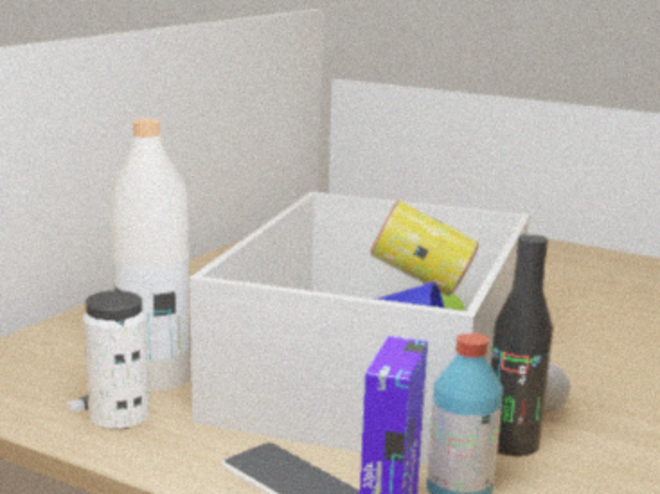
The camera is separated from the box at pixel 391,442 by 35.5in.
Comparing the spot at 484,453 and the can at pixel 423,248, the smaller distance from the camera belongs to the spot at 484,453.
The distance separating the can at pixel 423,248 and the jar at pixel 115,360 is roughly 14.5in.
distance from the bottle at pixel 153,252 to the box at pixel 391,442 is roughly 16.4in
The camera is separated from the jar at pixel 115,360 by 43.7in.
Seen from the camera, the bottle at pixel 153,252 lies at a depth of 46.9in.
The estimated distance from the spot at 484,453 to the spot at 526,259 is 7.9in.
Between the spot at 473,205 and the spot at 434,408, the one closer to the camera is the spot at 434,408.
